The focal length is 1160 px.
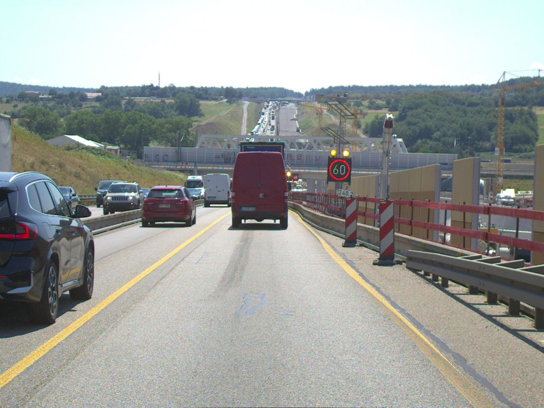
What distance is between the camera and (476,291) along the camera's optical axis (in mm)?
16482

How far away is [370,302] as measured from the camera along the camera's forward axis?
49.7 ft

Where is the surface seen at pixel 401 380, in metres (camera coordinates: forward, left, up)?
(9.05, -1.00, -1.36)

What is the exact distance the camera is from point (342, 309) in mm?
14149

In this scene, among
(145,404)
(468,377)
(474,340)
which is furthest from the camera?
(474,340)

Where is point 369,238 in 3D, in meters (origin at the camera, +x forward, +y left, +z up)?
(29.55, -2.47, -0.87)

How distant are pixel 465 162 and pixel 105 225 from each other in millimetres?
19208

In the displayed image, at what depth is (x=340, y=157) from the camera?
67154mm

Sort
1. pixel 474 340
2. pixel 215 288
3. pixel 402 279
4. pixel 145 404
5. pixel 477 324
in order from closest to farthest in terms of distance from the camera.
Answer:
pixel 145 404
pixel 474 340
pixel 477 324
pixel 215 288
pixel 402 279

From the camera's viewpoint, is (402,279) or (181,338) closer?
(181,338)

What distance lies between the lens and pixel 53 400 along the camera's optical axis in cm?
811

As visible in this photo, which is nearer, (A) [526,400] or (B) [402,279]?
(A) [526,400]

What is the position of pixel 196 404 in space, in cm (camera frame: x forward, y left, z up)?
(798, 52, -137)

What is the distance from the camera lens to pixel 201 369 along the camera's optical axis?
9617 millimetres

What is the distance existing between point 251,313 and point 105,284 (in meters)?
4.30

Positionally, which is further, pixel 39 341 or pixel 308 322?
pixel 308 322

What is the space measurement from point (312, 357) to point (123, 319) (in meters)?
3.30

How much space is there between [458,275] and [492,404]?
8008 millimetres

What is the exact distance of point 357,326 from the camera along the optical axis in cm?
1249

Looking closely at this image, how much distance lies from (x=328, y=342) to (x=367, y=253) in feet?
47.4

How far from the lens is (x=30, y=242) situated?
36.8 feet

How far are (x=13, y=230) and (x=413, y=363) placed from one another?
4.02 meters

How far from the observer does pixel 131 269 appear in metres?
20.3
